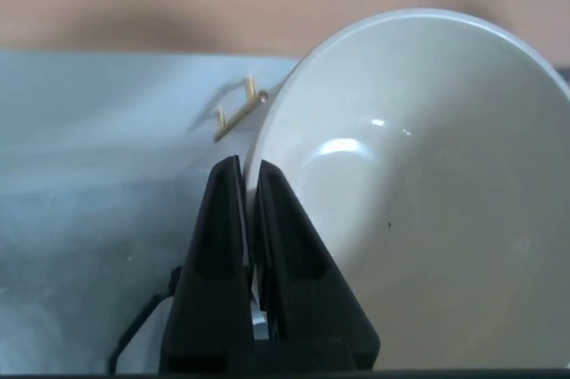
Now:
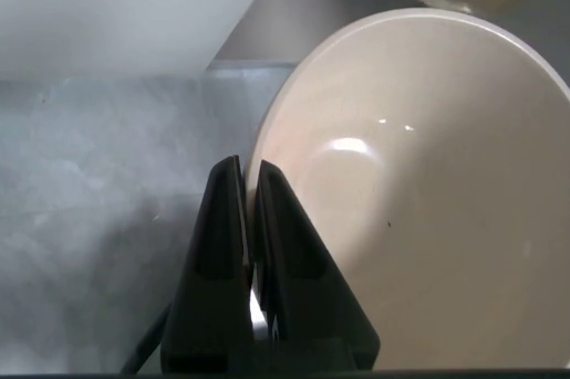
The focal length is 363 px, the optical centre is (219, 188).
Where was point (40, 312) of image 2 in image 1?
[46, 364]
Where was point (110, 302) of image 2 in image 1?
[101, 355]
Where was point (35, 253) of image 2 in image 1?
[44, 317]
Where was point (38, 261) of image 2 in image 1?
[45, 323]
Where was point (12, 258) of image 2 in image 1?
[26, 321]
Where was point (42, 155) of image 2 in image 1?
[51, 240]
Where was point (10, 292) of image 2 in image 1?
[23, 349]
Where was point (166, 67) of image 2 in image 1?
[146, 177]
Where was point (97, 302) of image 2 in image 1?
[91, 355]
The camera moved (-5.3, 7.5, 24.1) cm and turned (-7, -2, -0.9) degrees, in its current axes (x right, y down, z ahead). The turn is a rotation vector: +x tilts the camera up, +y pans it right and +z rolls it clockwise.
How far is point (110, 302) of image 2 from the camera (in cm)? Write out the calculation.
In image 1: (101, 355)
Lens distortion: small
With the camera's turn undone = (101, 355) rotated by (7, 2, 0.9) degrees = (118, 301)
Shift in x = 118 − 110 = 8 px, too small to triangulate
Depth ≈ 70.3 cm
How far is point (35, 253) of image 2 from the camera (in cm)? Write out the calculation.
In image 1: (44, 317)
Lens distortion: small
With the camera's turn undone = (44, 317) rotated by (7, 2, 0.9) degrees = (63, 265)
Shift in x = 63 − 35 = 28 px
Pixels from centre = 63 − 219 = -156 px
Depth = (focal length × move right − pixels from centre × move ahead) / shift = (363 × (-5.3) − (-156) × 24.1) / 28 = (-1923.9 − (-3759.6)) / 28 = 1835.7 / 28 = 65.6 cm
